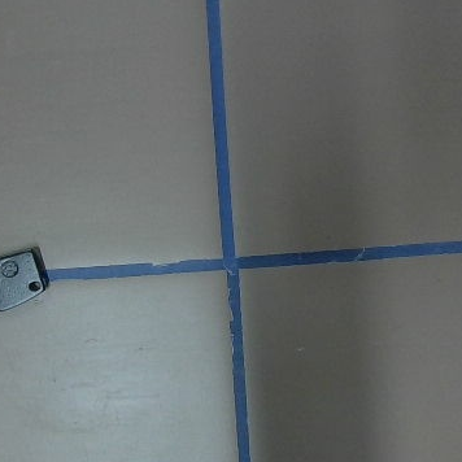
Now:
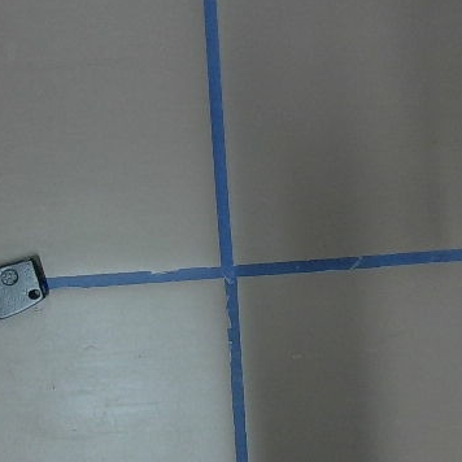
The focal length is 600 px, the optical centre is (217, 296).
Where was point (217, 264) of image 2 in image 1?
[218, 255]
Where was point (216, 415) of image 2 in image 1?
[217, 408]
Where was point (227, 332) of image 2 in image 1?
[229, 325]
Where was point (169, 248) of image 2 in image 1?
[170, 240]
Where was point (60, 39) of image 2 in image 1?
[60, 28]
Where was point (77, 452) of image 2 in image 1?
[78, 445]
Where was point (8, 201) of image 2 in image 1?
[8, 192]
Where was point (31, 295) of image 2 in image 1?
[32, 287]
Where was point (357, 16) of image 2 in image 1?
[361, 4]
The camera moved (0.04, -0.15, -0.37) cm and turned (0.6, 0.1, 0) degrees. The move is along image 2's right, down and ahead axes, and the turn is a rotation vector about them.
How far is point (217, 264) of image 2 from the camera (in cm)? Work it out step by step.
Match in image 1: (218, 255)
Lens distortion: small
Corrected for the turn = (218, 255) rotated by (-0.6, -0.1, 0) degrees = (217, 261)
Shift in y = 261 − 264 = -3 px, too small to triangulate
Estimated depth ≈ 48.7 cm
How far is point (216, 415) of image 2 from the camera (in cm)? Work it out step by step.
Match in image 1: (217, 408)
Lens distortion: small
Corrected for the turn = (217, 408) rotated by (-0.6, -0.1, 0) degrees = (216, 415)
Shift in x = 216 − 216 = 0 px, too small to triangulate
Estimated depth ≈ 50.1 cm
